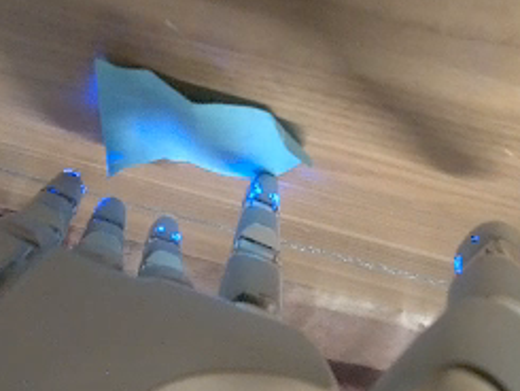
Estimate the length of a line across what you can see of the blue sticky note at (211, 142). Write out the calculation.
True size ≈ 7.3 cm
Edge pixels: (95, 111), (298, 166)
Size in pixels = √((298 - 95)² + (166 - 111)²) = 210 px
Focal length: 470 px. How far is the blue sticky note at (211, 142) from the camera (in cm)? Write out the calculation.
Depth = focal length · true size / size in pixels = 470 · 7.3 / 210 = 16.3 cm
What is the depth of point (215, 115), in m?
0.149
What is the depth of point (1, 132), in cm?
25.6
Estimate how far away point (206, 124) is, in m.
0.154
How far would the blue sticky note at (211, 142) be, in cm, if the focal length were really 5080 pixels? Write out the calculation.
Depth = focal length · true size / size in pixels = 5080 · 7.3 / 210 = 176.6 cm
